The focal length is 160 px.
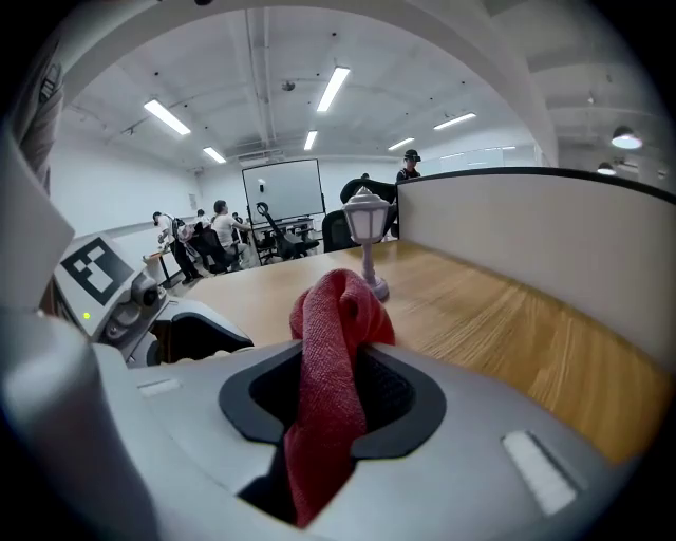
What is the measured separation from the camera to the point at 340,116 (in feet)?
11.662

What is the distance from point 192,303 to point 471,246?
0.594m

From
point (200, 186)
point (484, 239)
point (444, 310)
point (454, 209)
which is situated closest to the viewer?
point (444, 310)

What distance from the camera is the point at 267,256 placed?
319.1cm

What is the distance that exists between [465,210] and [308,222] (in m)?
2.658

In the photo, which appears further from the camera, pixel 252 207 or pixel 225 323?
pixel 252 207

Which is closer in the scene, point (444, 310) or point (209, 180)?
point (444, 310)

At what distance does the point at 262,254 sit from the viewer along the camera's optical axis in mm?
3265

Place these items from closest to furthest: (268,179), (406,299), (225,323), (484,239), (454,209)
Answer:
(225,323), (406,299), (484,239), (454,209), (268,179)

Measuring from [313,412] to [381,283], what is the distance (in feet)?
0.812

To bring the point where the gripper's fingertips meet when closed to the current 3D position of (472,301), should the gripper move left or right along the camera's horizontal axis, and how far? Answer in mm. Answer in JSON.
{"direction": "right", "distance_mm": 247}

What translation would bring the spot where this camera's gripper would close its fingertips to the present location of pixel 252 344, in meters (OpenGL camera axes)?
(-0.093, -0.042, -0.057)

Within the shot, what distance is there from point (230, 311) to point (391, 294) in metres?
0.329

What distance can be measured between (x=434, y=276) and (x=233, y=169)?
6520mm

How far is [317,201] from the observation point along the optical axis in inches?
98.33

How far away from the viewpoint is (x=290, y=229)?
2.559m

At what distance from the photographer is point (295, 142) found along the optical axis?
4408mm

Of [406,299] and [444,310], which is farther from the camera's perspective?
[406,299]

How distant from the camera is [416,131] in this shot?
4.251 m

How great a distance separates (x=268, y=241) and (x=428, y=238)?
3.128 metres

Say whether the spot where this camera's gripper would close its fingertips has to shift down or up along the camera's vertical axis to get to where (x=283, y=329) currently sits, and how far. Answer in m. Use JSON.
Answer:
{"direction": "down", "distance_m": 0.050}

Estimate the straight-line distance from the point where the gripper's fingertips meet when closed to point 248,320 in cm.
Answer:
22.4

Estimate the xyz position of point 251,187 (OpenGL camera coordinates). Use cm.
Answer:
(-133.6, 120.3, -217.2)

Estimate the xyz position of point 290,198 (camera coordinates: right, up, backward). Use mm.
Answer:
(-745, 1064, -2388)

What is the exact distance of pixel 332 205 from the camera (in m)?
5.408

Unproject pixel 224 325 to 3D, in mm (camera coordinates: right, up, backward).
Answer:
(-130, -71, -155)

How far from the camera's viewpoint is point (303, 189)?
7.853 ft
